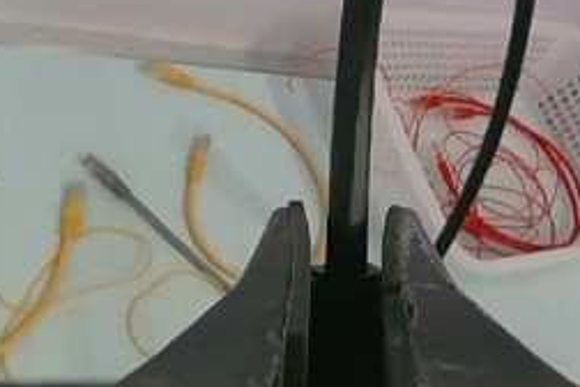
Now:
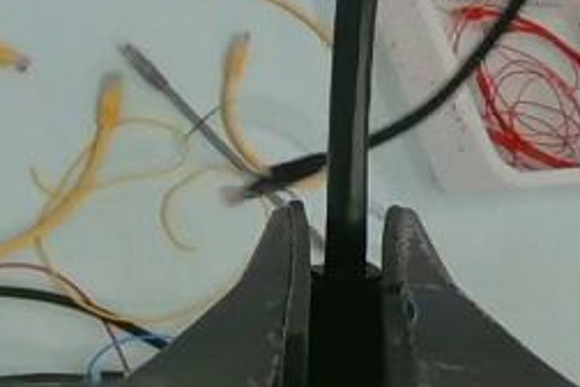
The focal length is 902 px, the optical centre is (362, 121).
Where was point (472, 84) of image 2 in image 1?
[434, 171]
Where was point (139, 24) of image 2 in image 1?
[100, 133]
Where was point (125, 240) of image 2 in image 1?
[90, 353]
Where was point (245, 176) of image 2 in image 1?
[209, 278]
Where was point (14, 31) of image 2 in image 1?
out of view
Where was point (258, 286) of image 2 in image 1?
on the gripper
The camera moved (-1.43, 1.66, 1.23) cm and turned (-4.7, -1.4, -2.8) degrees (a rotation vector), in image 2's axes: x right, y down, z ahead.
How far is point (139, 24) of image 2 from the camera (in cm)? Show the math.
Match in image 1: (100, 133)
Lens distortion: small
Without the rotation = (100, 133) rotated by (4.7, 1.4, 2.8) degrees = (125, 47)
Parallax in y = 47 − 24 = 23 px
Pixels from centre = 47 − 121 = -74 px
Depth = (focal length × move down − pixels from centre × move ahead) / parallax = (902 × 1.66 − (-74) × 1.23) / 23 = (1497.32 − (-91.02)) / 23 = 1588.34 / 23 = 69.1 cm
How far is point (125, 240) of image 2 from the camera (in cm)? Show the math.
Match in image 1: (90, 353)
Lens distortion: small
Without the rotation = (90, 353) rotated by (4.7, 1.4, 2.8) degrees = (109, 262)
Parallax in y = 262 − 240 = 22 px
Pixels from centre = 262 − 121 = 141 px
Depth = (focal length × move down − pixels from centre × move ahead) / parallax = (902 × 1.66 − 141 × 1.23) / 22 = (1497.32 − 173.43) / 22 = 1323.89 / 22 = 60.2 cm
